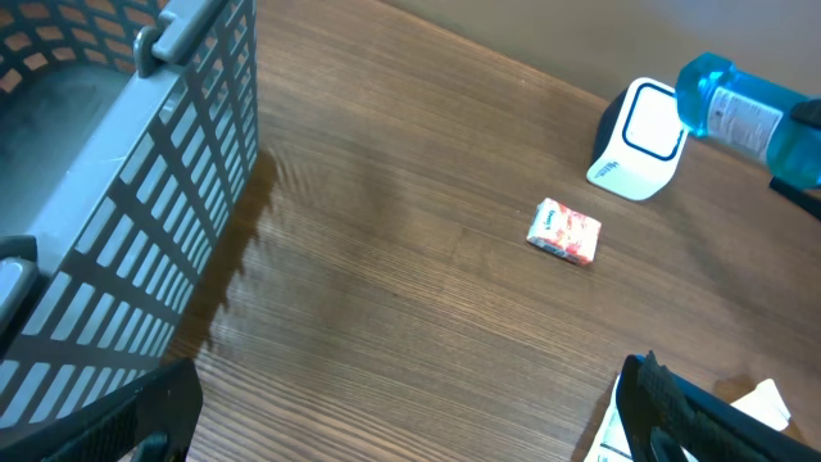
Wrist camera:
[request] Moving forward 100 mm along where it's aimed, does the hand stay short of the blue mouthwash bottle? True or false?
[reply] true
[request] Gripper needs to go left or right to reach the blue mouthwash bottle? Reply in plain English.
[reply] Right, no doubt.
[request] How far vertically does the blue mouthwash bottle sit from the gripper's forward line, in the gripper's own frame? Reply in plain English.
[reply] Just 18 mm up.
